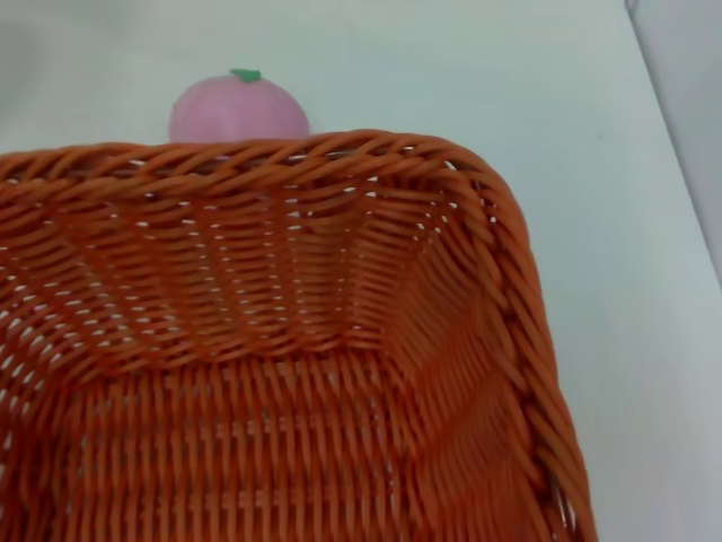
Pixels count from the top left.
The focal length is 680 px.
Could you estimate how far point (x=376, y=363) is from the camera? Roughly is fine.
Looks like 32 cm.

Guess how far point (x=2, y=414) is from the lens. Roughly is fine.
I'd estimate 27 cm.

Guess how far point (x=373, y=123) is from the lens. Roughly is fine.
Maybe 40 cm.

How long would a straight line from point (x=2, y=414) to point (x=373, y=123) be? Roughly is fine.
I get 24 cm.

